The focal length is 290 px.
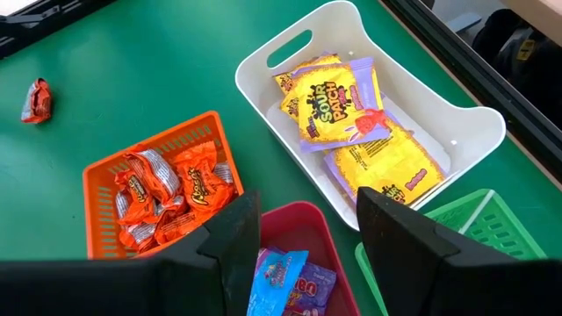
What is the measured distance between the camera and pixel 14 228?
1.158 feet

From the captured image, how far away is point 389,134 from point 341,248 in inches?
4.50

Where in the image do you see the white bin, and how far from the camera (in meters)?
[457,123], 0.235 meters

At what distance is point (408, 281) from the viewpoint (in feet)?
0.23

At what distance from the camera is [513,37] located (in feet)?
2.46

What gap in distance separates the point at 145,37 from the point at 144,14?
2.08 inches

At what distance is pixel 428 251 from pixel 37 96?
0.52 m

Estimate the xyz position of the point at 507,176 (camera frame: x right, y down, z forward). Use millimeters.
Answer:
(210, 18, 261)

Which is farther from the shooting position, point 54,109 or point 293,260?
point 54,109

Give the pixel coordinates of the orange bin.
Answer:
(106, 171)

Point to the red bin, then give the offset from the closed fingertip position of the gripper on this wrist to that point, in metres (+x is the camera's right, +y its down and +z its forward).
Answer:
(294, 230), offset (0.004, 0.052, 0.167)

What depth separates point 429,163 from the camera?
9.87 inches

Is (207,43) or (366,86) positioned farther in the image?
(207,43)

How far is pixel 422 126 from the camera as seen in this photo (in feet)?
0.88

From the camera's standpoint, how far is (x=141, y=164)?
278mm

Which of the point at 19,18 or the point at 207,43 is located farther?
the point at 19,18

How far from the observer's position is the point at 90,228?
0.865 feet

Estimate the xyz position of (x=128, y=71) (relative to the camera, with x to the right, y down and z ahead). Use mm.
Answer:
(-222, -126, 416)

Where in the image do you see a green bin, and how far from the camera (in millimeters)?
(479, 230), 231 millimeters

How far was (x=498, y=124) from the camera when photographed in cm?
20.0

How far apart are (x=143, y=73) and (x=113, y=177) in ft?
0.58
